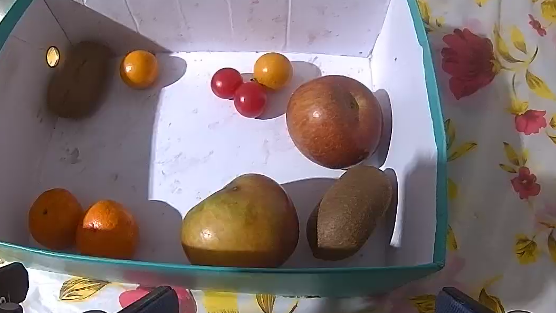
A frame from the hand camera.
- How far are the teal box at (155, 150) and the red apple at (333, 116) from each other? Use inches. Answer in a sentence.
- The distance separating the teal box at (155, 150) and the red apple at (333, 116) is roughly 5.6in.
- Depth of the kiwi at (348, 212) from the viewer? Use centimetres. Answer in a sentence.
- The camera sees the kiwi at (348, 212) at a depth of 23.5cm.
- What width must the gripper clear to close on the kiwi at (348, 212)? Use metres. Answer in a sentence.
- From the image, the width of the kiwi at (348, 212) is estimated at 0.037m.
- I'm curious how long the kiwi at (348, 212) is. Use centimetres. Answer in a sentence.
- The real-world length of the kiwi at (348, 212) comes to approximately 6.8cm.
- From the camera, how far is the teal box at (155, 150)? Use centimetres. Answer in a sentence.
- The camera is separated from the teal box at (155, 150) by 29.1cm.
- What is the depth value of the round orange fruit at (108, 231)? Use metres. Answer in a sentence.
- Looking through the camera, the round orange fruit at (108, 231) is about 0.233m away.
